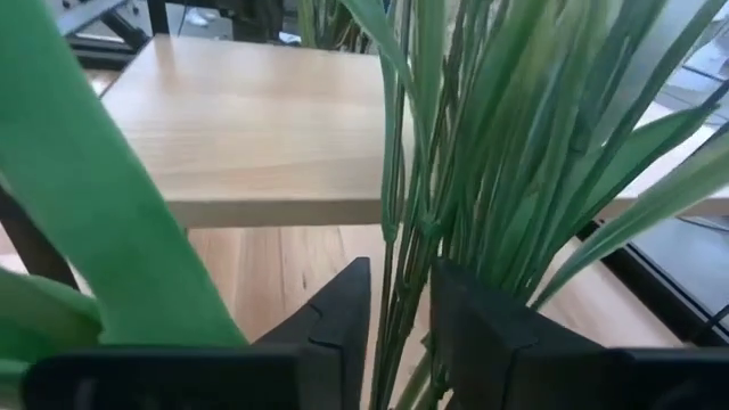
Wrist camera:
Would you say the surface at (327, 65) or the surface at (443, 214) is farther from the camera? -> surface at (327, 65)
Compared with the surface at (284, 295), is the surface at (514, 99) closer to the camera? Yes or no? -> Yes
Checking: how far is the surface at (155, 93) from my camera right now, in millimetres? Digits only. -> 175
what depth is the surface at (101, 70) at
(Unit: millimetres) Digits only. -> 557
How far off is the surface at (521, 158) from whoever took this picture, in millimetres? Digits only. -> 101
